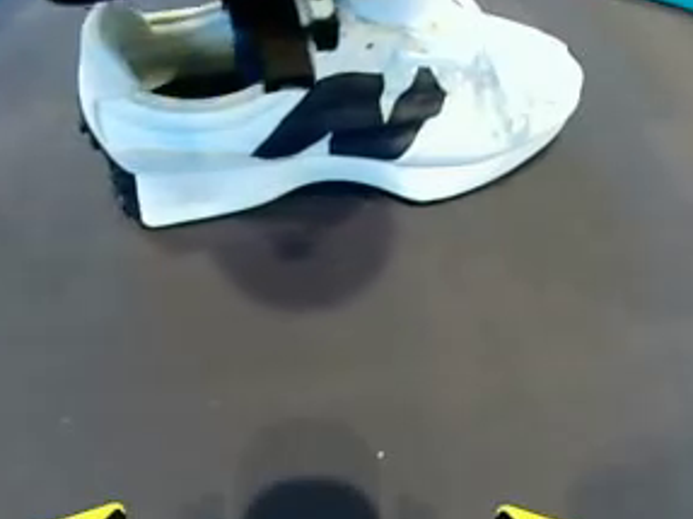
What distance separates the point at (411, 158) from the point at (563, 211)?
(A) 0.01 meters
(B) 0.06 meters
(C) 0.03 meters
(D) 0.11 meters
(D) 0.11 meters
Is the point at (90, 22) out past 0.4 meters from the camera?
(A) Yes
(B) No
(B) No
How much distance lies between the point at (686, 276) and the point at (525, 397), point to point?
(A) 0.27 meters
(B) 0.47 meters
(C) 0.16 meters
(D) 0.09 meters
(C) 0.16 meters
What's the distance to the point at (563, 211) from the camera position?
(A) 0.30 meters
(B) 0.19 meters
(A) 0.30 meters
